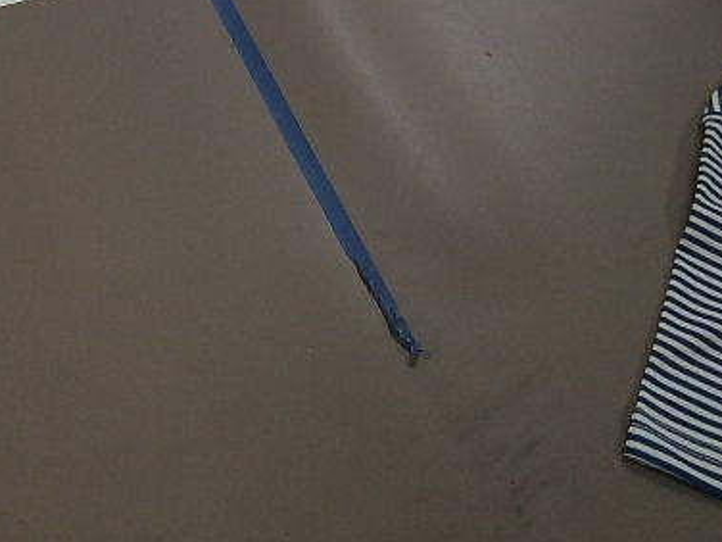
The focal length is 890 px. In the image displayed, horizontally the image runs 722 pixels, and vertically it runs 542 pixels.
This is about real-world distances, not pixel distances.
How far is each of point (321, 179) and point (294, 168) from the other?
14 millimetres

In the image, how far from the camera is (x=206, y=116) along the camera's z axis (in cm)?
43.9

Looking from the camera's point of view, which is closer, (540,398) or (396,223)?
(540,398)

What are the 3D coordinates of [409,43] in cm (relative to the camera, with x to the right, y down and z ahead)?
(2.6, -12.3, 47.5)

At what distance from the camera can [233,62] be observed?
0.456 metres

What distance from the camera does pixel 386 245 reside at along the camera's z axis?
420mm

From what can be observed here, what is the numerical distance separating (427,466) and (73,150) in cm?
21.8

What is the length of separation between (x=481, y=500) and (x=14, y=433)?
0.623 feet

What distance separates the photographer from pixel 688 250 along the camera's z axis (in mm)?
438

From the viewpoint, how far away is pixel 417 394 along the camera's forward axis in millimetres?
390

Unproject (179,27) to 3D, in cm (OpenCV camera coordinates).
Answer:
(-9.4, -12.7, 46.1)

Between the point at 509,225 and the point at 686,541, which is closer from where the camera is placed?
the point at 686,541

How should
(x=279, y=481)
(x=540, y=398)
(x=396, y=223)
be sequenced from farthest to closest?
1. (x=396, y=223)
2. (x=540, y=398)
3. (x=279, y=481)

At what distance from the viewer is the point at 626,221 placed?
442 millimetres

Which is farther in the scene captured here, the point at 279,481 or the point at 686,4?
the point at 686,4

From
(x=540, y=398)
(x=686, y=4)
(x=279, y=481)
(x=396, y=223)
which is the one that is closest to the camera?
(x=279, y=481)

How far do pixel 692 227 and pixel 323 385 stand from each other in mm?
201

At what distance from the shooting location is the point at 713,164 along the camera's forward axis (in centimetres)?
45.5

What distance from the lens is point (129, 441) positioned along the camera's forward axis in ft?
1.207

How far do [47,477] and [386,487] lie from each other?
134mm

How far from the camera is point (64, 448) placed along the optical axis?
36.3cm

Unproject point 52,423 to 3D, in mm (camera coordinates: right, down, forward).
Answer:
(-124, 61, 367)

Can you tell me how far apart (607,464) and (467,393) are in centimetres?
6.7
